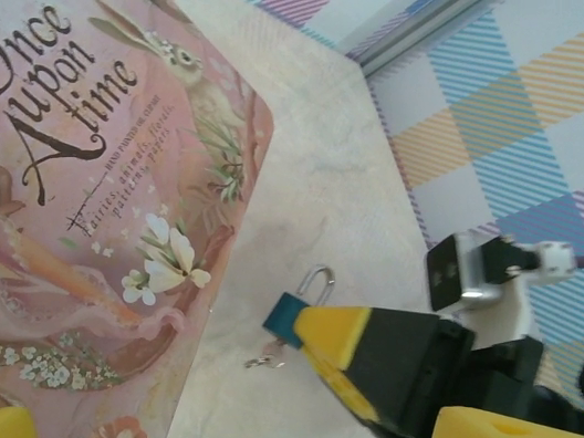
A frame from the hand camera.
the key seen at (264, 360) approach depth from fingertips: 17.1cm
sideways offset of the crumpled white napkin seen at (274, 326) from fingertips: Not in view
